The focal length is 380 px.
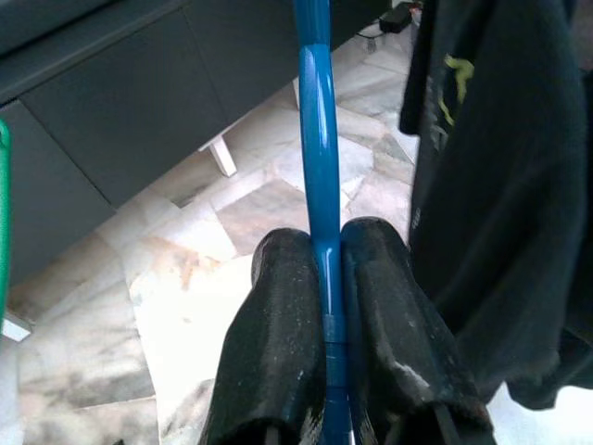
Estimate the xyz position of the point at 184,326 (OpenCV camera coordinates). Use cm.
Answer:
(-27.5, 25.1, 88.5)

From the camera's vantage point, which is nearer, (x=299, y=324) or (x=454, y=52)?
(x=299, y=324)

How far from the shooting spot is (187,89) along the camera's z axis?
2.818 ft

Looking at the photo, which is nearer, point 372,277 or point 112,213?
point 372,277

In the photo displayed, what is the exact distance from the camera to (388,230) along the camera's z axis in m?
0.090

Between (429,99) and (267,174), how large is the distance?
2.722ft

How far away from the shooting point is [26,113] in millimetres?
658

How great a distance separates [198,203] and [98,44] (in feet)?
1.671

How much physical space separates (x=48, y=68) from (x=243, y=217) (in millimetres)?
555

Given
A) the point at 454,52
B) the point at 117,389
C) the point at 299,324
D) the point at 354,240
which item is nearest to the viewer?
the point at 299,324

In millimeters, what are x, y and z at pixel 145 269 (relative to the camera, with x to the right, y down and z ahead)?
(-421, 132, 1011)

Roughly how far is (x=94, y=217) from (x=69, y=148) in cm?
16.8

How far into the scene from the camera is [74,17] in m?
0.797

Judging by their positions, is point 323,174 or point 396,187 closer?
point 323,174

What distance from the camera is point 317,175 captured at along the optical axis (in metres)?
0.092

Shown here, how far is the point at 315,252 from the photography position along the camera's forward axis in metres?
0.091

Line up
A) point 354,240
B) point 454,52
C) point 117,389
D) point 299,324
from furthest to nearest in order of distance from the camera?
point 117,389 > point 454,52 > point 354,240 > point 299,324

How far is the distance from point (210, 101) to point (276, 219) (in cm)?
34.7

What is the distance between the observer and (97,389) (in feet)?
2.712

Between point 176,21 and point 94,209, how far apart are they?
1.458ft

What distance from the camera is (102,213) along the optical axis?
0.847 metres

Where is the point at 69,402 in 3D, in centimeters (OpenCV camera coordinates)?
(-51.0, 40.1, 82.0)

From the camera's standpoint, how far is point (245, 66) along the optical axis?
3.070 ft
